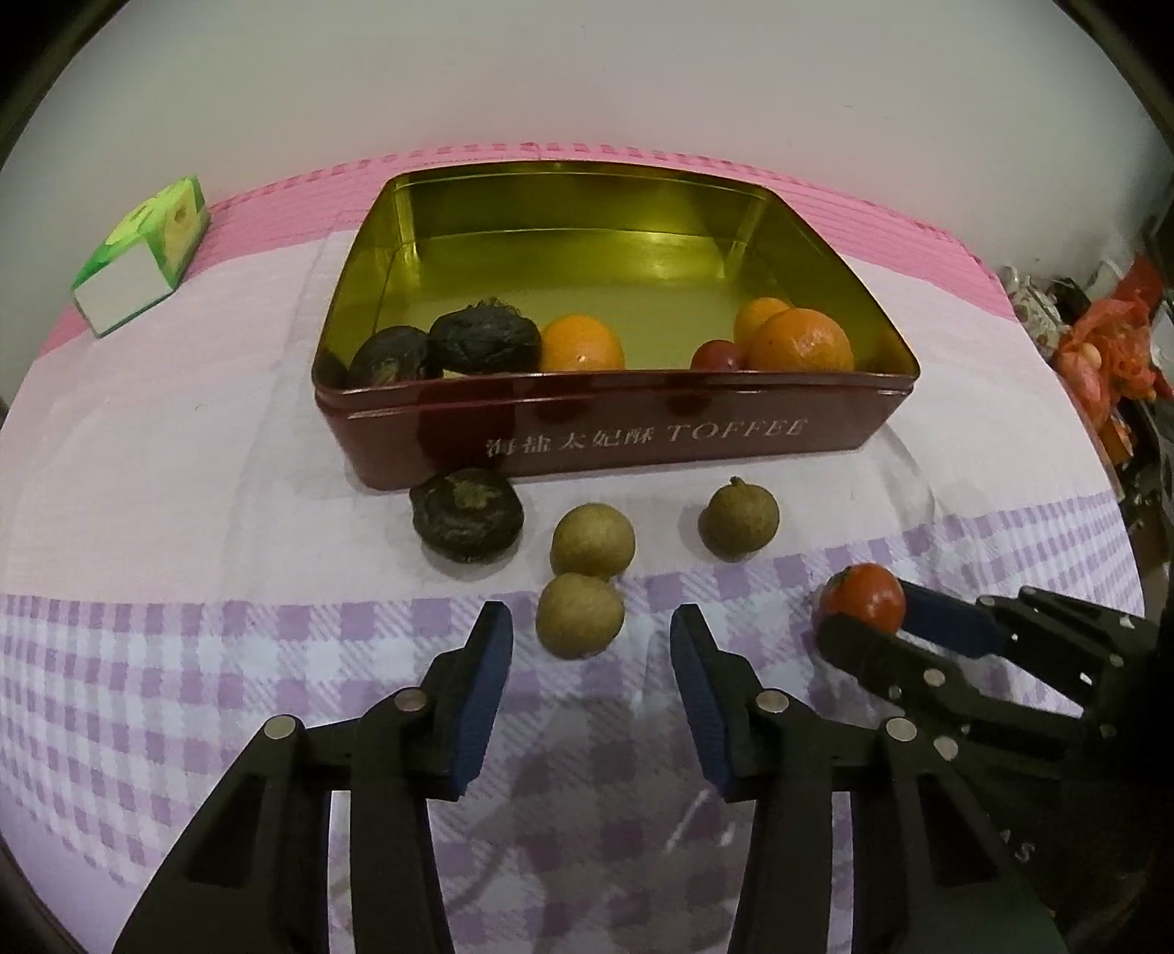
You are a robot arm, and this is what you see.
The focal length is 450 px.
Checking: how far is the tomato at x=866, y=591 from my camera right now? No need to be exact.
Around 13 cm
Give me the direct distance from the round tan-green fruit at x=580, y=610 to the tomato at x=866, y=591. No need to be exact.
Around 10 cm
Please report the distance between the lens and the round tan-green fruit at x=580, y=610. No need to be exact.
Around 12 cm
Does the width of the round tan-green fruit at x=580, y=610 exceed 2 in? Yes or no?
No
